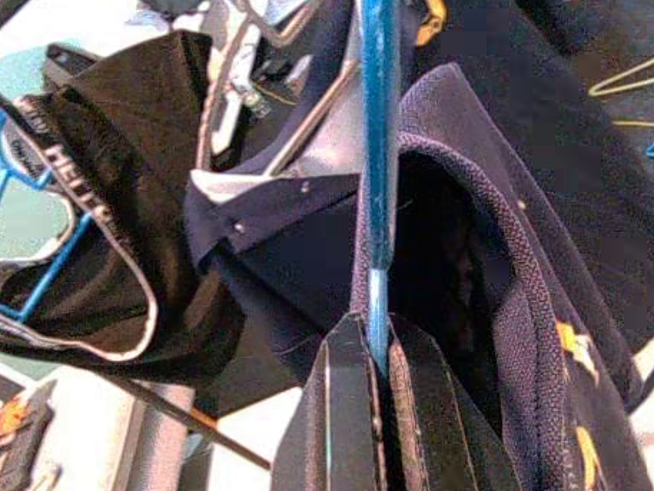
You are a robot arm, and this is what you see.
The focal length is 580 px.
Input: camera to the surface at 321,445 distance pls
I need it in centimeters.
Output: About 7.1cm.
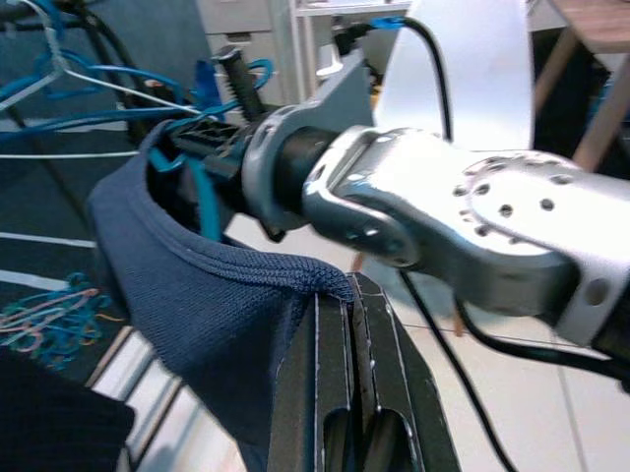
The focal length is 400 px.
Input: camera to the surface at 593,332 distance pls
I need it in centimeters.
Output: About 13.8cm.
